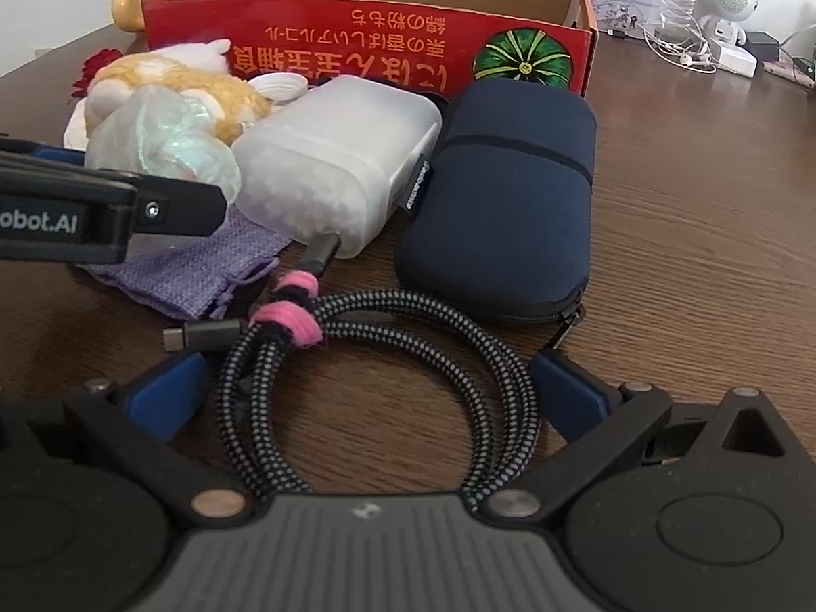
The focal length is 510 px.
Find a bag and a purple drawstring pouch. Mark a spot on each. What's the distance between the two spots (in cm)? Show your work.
Bag: at (496, 238), depth ≈ 16.9 cm
Purple drawstring pouch: at (177, 284), depth ≈ 17.3 cm
Gap in the image plane ≈ 11.4 cm
Depth gap = 17.3 − 16.9 = 0.4 cm
Straight-line distance = √(gap in the image plane² + depth gap²) = √(11.4² + 0.4²) = 11.4 cm
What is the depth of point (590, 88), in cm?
36.9
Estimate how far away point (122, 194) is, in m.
0.106
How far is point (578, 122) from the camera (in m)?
0.216
